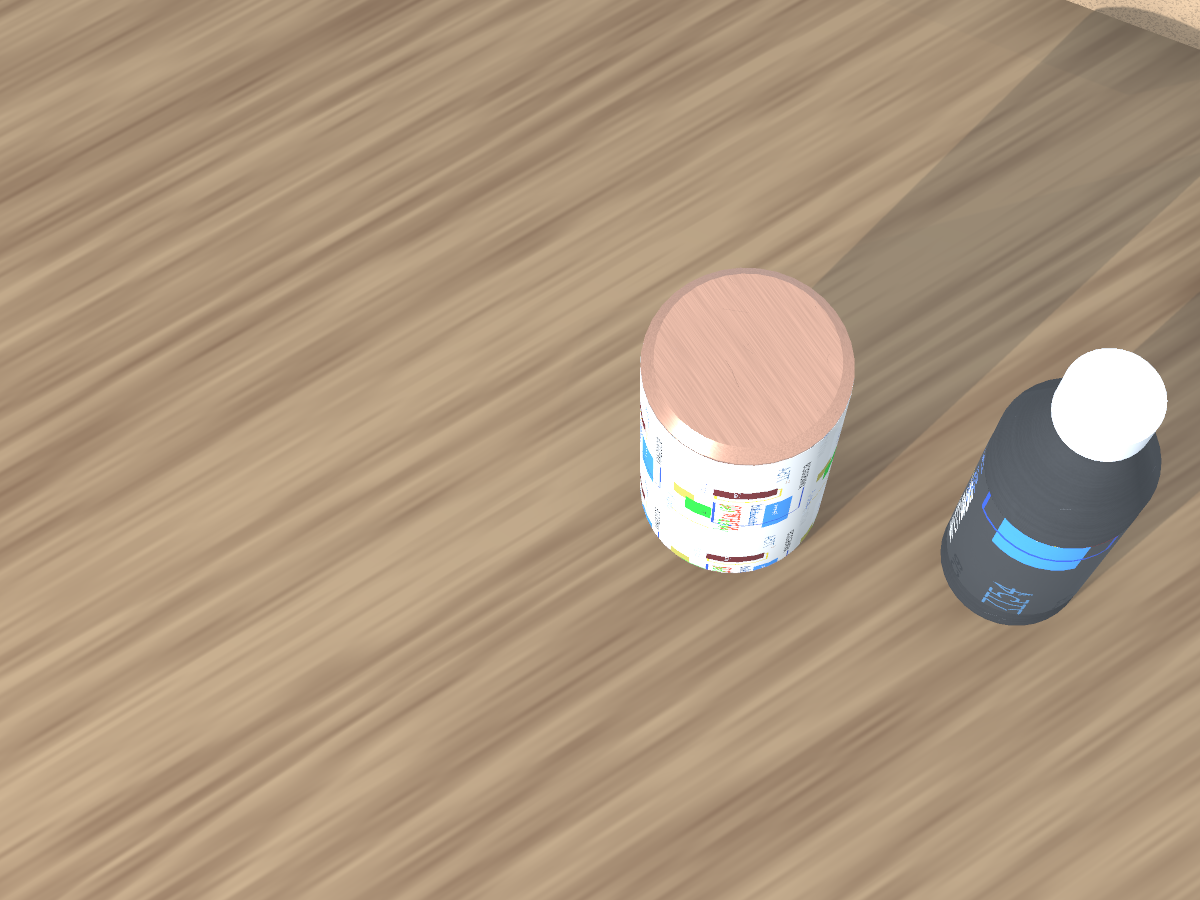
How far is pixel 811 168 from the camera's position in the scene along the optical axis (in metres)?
0.725

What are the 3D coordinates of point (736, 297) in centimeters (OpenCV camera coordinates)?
(4.2, -4.7, 57.2)

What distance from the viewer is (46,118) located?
740 millimetres

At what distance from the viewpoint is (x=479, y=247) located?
2.348 feet

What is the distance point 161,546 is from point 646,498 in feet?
0.589

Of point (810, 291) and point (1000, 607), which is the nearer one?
point (810, 291)

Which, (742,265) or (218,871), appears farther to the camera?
(742,265)

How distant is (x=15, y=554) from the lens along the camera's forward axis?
0.676 meters

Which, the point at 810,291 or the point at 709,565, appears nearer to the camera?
the point at 810,291

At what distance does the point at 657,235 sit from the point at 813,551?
0.460 feet

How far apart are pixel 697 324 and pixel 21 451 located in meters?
0.277

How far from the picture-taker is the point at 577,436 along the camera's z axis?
68.7cm

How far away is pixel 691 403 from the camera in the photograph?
560 mm

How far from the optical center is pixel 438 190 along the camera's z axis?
725 millimetres

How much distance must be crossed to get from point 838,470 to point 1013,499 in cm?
12.5

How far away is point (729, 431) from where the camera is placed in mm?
556

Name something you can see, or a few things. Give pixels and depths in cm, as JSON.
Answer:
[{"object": "can", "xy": [740, 416], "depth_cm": 55.8}]

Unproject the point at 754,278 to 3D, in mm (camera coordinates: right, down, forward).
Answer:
(48, -53, 574)
